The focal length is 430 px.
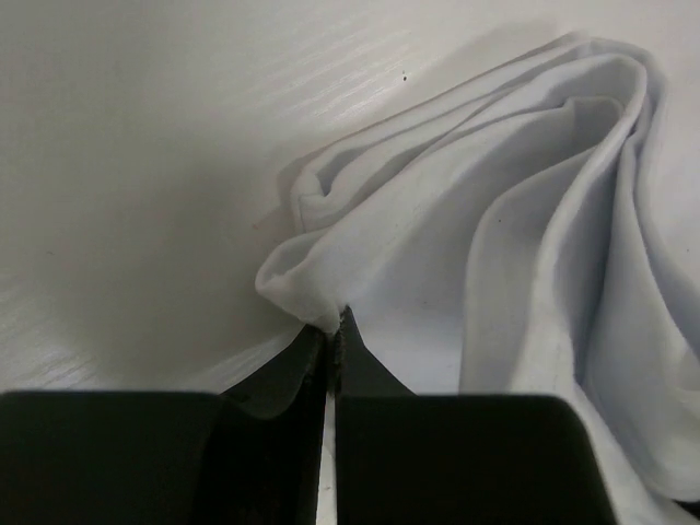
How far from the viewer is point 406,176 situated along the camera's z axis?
143 millimetres

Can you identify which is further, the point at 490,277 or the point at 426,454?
the point at 490,277

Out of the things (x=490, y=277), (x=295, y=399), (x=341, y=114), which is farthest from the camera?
(x=490, y=277)

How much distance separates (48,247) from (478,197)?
0.463 ft

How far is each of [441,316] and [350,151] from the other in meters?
0.086

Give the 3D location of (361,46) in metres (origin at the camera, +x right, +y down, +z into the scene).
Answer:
(0.003, -0.064, 0.123)

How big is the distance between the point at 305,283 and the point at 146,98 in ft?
0.218

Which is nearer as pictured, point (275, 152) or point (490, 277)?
point (275, 152)

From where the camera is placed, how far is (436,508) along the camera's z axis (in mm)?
29

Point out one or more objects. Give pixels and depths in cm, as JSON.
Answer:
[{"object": "clothing", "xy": [438, 252], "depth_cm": 16.7}]

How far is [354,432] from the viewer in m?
0.032

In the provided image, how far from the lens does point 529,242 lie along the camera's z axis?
0.639 ft

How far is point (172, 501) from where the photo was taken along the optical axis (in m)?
0.029

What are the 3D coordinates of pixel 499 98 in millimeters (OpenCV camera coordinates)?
(55, -62, 158)

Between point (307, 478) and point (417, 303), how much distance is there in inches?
4.48

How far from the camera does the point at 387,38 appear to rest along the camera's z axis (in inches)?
5.01

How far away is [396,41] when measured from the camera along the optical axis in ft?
0.424

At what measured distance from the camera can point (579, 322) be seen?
0.243 meters
